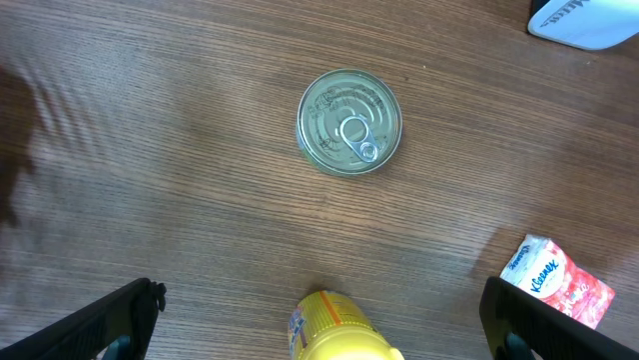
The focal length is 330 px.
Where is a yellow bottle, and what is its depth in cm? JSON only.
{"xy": [339, 335], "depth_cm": 16.9}
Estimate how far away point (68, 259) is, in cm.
22.6
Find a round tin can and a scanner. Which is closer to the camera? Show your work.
Round tin can: at (349, 123), depth ≈ 23.0 cm
Scanner: at (589, 21), depth ≈ 26.3 cm
Depths: 23.0 < 26.3
Answer: round tin can
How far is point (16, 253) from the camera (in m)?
0.222
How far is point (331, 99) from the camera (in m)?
0.229
